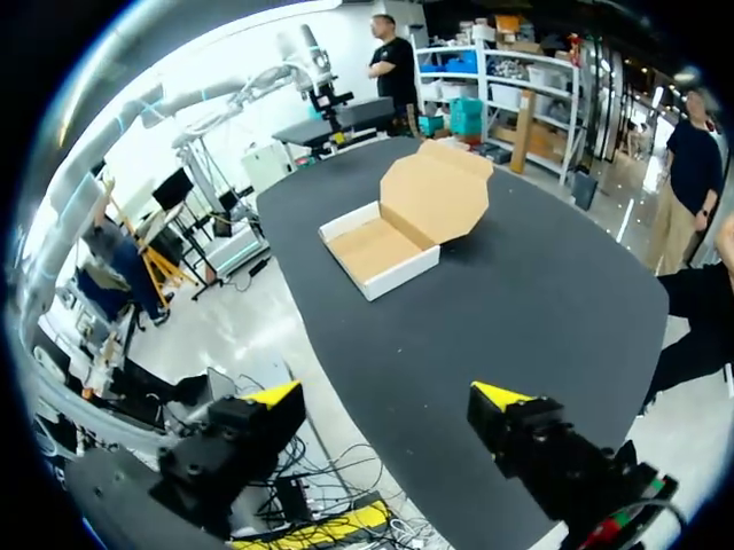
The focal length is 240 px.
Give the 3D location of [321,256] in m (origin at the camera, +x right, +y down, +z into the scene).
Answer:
(-0.126, -0.078, 0.479)

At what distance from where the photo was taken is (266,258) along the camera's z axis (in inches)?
68.57

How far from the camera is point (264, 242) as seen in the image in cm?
171.3

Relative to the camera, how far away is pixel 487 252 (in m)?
0.41

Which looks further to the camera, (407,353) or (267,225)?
(267,225)

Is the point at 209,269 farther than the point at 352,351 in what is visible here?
Yes

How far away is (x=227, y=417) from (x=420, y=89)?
156.47 inches

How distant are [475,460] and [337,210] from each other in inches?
23.24

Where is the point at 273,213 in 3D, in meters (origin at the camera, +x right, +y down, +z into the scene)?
(-0.333, -0.244, 0.649)

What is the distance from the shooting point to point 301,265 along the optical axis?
47.3cm

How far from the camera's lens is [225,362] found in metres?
1.23

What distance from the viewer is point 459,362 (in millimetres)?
301

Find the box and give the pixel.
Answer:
(396, 224)

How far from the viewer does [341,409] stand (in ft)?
3.17

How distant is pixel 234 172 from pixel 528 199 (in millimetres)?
3249

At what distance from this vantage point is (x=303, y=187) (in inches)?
28.49

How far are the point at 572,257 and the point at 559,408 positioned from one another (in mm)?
463

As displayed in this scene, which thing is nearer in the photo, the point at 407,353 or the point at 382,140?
the point at 407,353
